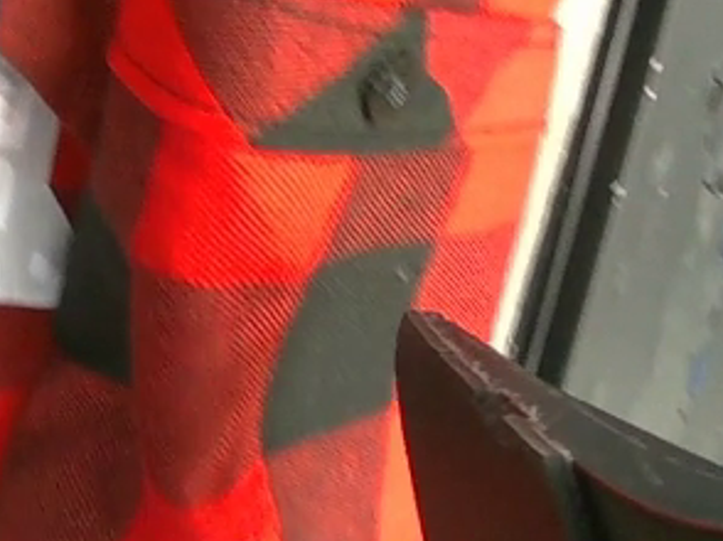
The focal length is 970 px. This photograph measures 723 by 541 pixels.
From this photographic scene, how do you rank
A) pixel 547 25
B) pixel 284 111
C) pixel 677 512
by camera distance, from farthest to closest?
pixel 547 25, pixel 284 111, pixel 677 512

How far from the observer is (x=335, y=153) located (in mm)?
156

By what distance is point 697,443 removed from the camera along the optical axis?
35.8 centimetres

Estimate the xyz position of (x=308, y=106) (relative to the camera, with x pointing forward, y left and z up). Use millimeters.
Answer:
(148, 8, 25)

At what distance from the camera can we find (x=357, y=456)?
0.192 meters

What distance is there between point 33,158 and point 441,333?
0.280ft

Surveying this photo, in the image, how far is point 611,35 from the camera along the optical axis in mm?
280

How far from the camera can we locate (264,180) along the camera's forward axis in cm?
14.8

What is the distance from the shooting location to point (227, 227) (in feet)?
0.487

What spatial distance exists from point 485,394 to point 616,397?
0.224m

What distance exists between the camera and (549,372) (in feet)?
1.001

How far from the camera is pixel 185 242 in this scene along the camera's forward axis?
0.487 ft

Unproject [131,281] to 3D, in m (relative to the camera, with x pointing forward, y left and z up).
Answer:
(0.156, 0.038, -0.002)

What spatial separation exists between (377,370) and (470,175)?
4.1 centimetres

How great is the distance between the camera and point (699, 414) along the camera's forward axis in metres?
0.354

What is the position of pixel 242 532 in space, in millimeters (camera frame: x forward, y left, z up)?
(170, 21, -46)

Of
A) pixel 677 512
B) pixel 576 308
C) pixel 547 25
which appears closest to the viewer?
pixel 677 512

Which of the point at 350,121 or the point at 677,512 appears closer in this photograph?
the point at 677,512

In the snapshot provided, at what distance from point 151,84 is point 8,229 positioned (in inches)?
2.01

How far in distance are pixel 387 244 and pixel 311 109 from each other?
0.117 ft

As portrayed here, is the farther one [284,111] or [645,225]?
[645,225]

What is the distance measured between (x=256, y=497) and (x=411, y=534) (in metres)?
0.055

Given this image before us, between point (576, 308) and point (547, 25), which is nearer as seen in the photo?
point (547, 25)
